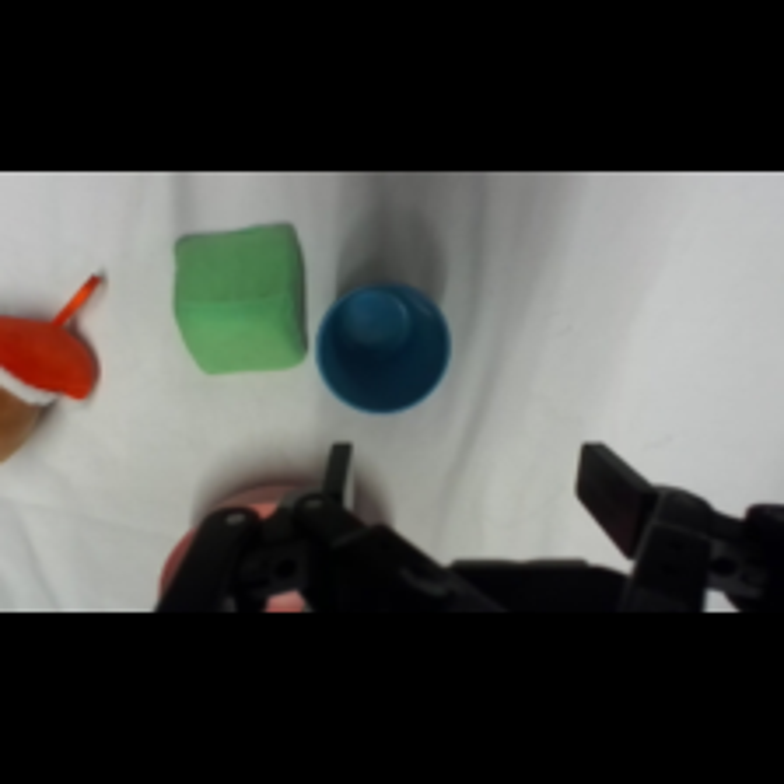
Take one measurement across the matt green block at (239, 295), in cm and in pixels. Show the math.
True span ≈ 9.3 cm
Edge pixels: (236, 233), (243, 370)
Span in pixels = √((243 - 236)² + (370 - 233)²) = 137 px
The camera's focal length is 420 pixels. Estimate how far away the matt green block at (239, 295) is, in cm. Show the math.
Depth = focal length · true span / span in pixels = 420 · 9.3 / 137 = 28.5 cm
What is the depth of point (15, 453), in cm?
33.3
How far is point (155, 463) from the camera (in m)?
0.35
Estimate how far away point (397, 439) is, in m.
0.36
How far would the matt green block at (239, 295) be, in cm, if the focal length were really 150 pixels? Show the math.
Depth = focal length · true span / span in pixels = 150 · 9.3 / 137 = 10.2 cm
